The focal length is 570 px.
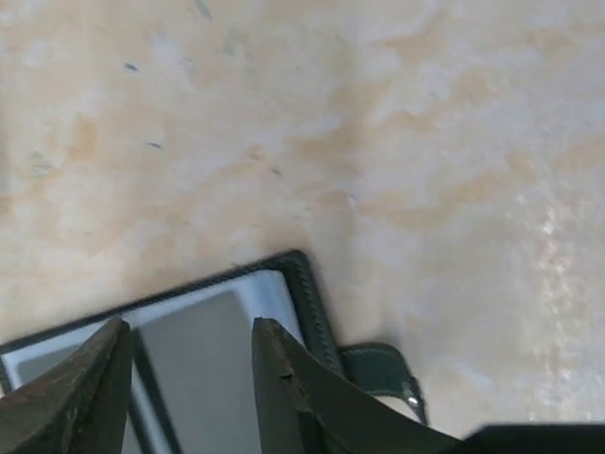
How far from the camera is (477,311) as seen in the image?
21.2cm

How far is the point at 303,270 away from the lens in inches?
8.57

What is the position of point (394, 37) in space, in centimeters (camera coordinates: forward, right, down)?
(21.1, 3.1, -6.7)

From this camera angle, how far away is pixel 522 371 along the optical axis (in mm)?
211

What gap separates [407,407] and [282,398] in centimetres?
13.2

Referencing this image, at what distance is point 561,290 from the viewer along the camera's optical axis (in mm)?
207

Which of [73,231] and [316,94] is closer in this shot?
[316,94]

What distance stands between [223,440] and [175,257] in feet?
0.25

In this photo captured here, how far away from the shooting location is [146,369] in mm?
225

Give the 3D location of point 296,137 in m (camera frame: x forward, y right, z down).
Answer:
(0.219, -0.003, -0.034)

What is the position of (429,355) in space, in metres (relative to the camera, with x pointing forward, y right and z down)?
(0.216, 0.046, 0.048)

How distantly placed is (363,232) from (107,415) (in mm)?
134

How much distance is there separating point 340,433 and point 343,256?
0.15 m

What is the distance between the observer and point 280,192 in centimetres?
22.2

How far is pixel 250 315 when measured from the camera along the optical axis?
0.22 meters

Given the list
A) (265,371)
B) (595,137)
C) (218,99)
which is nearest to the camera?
(265,371)

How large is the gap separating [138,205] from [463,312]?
0.441 feet

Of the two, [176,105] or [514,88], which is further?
[176,105]

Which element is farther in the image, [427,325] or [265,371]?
[427,325]

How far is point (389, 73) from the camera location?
0.21 meters

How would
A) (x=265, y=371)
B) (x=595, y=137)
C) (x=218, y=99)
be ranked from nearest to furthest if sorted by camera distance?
1. (x=265, y=371)
2. (x=595, y=137)
3. (x=218, y=99)

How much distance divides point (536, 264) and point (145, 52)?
168 millimetres

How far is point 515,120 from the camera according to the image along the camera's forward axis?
0.21m
